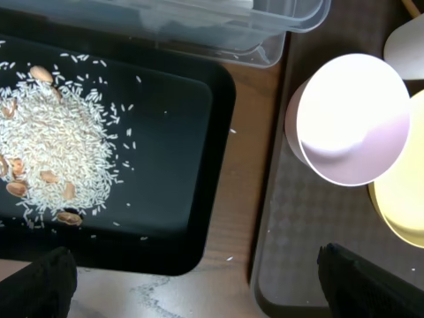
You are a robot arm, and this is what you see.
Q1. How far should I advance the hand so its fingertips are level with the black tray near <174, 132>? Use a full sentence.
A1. Along the gripper's pointing direction, the black tray near <174, 132> lies ahead of the fingertips by 19 cm.

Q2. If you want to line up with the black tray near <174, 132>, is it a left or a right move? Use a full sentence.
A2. To grasp the black tray near <174, 132>, the jaws have to slide left.

